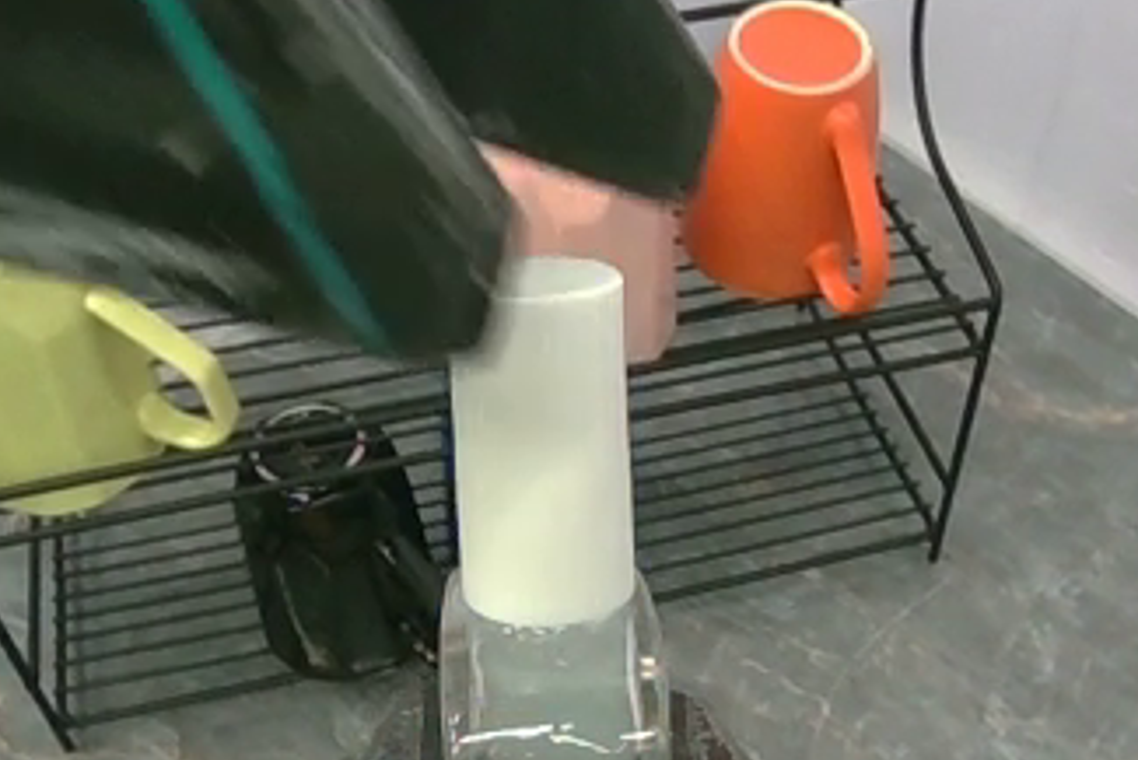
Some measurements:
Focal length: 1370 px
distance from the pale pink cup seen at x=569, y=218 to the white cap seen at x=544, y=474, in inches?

About 15.7 inches.

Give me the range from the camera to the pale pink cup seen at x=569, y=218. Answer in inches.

About 19.8 inches.

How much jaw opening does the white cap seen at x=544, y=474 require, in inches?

About 0.6 inches.

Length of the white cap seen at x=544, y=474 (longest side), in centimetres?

About 3.2 centimetres.

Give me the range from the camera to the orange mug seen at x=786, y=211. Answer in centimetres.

About 56.0 centimetres.

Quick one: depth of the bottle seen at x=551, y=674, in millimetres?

About 122 millimetres.

